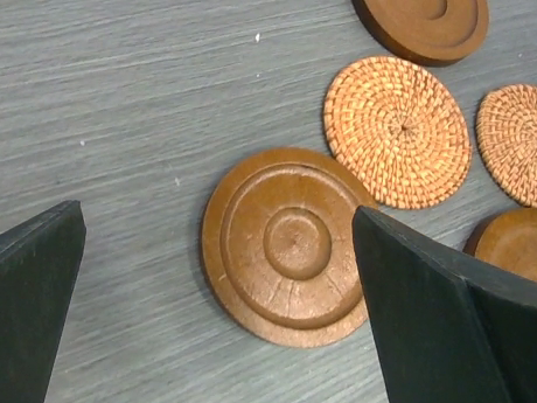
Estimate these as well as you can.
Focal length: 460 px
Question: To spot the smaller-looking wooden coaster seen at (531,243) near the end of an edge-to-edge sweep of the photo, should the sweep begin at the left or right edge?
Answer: left

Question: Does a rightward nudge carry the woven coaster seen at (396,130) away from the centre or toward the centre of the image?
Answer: away from the centre

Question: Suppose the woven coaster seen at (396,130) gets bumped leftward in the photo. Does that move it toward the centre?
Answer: yes

